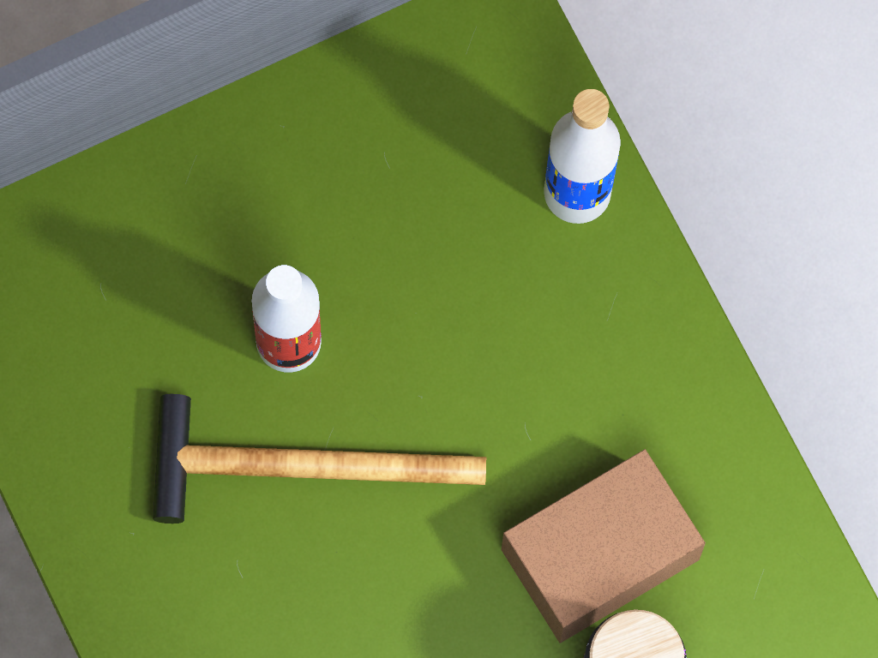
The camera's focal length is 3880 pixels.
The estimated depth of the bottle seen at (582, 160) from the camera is 10.9 feet.
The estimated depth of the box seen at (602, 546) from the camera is 10.9 feet.
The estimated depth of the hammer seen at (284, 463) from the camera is 11.1 feet.
